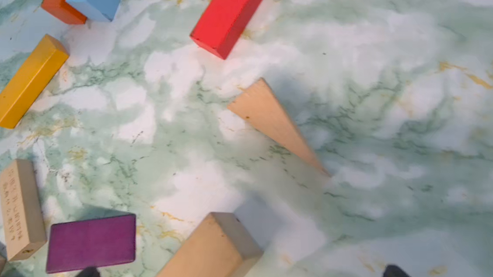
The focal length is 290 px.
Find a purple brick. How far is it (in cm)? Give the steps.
Position in the image: (89, 242)
Edge pixels: (48, 249), (134, 237)
Size in the image = √((134 − 48)² + (249 − 237)²) = 87 px
Real size ≈ 5.8 cm
Distance from the camera = focal length × real size / size in the image = 290 × 5.8 / 87 = 19.3 cm
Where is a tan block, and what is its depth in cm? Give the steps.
Position in the image: (25, 235)
Edge pixels: (17, 159), (28, 257)
Size in the image = √((28 − 17)² + (257 − 159)²) = 99 px
Real size ≈ 7.6 cm
Distance from the camera = focal length × real size / size in the image = 290 × 7.6 / 99 = 22.3 cm
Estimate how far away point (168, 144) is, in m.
0.210
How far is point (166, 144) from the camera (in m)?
0.211
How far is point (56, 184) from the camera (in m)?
0.240
